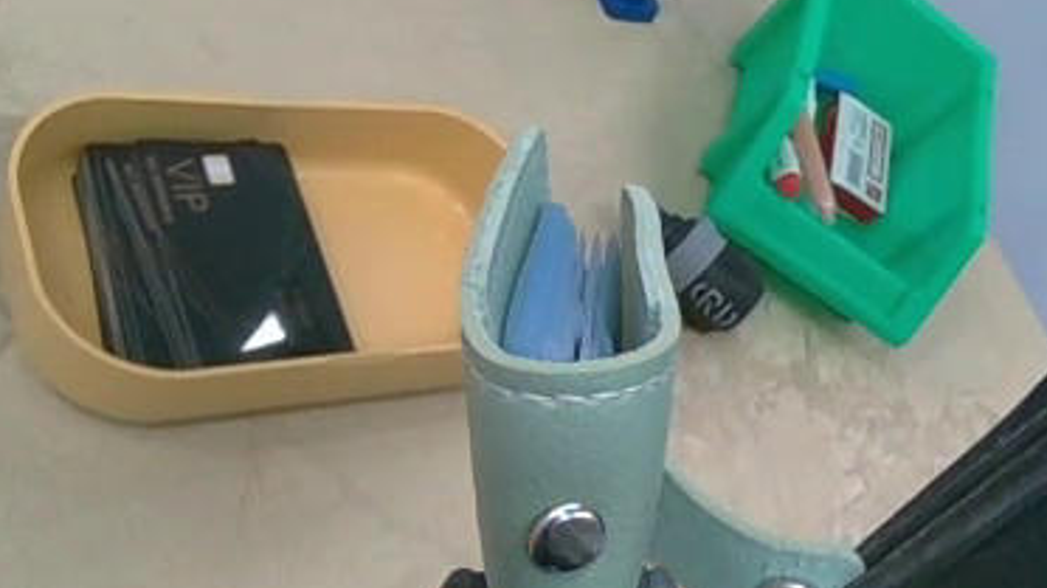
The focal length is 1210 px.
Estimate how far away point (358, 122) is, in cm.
45.1
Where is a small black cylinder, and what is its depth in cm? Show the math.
Pixel: (713, 277)
Edges: (698, 221), (733, 328)
Size in the image = √((733 − 698)² + (328 − 221)²) = 113 px
True size ≈ 4.9 cm
Depth = focal length × true size / size in the image = 1210 × 4.9 / 113 = 52.5 cm
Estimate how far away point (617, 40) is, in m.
0.608
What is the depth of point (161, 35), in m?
0.454
